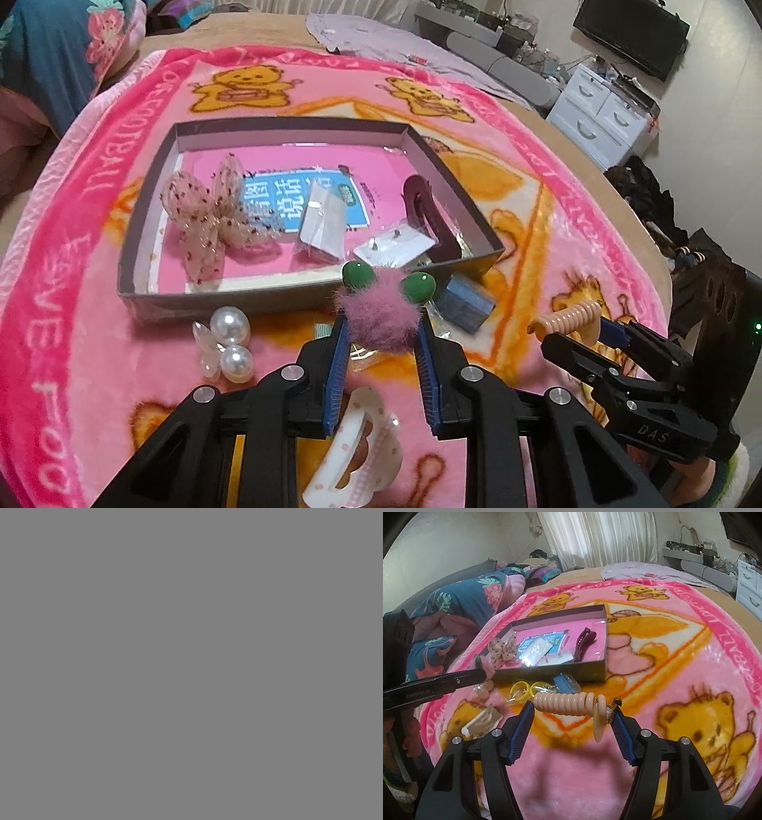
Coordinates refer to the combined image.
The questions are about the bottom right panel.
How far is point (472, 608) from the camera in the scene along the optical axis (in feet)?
1.564

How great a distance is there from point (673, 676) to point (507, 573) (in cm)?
123.3

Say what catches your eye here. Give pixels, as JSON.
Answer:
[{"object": "coiled hair tie", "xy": [565, 703]}]

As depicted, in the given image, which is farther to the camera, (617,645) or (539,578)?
(539,578)

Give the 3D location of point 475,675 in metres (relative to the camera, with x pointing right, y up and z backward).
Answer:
(-0.115, -0.011, -0.146)

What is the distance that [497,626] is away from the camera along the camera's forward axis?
557mm

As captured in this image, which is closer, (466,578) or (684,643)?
(684,643)

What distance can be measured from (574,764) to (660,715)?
0.117 metres

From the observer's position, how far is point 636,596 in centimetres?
44.7

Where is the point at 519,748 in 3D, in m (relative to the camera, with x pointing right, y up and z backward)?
(-0.031, -0.049, -0.072)

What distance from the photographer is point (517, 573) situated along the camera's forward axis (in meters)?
0.976

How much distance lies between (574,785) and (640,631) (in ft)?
0.988

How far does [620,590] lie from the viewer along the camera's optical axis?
1.693ft

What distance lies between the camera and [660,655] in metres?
0.222

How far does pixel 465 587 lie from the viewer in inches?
17.50

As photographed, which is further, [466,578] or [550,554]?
[550,554]

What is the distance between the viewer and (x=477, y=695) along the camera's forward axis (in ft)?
0.837

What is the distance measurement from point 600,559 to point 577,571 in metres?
1.222
